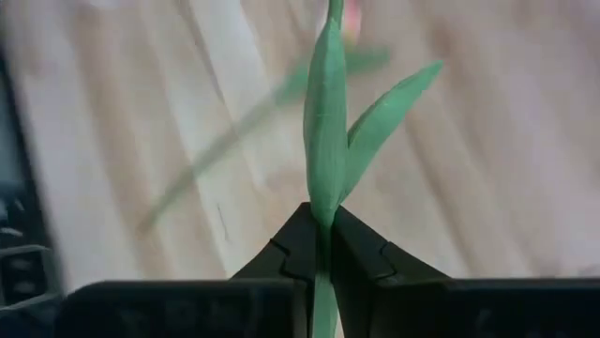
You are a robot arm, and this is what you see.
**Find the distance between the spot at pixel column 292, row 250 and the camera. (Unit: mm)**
It's 70 millimeters away.

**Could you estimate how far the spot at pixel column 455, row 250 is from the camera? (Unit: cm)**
It's roughly 24.2 centimeters from the lens.

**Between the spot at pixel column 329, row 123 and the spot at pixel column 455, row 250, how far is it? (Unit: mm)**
Best guess: 201 millimeters.

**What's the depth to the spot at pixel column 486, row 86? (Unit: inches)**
9.8 inches from the camera.

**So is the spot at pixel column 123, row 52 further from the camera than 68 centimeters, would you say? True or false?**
false

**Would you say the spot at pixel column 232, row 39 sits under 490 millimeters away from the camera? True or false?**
true

